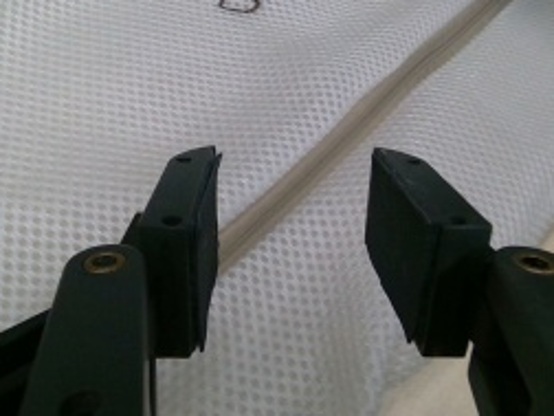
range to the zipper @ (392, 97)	219mm
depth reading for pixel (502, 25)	260mm
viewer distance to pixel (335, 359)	160mm
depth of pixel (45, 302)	148mm
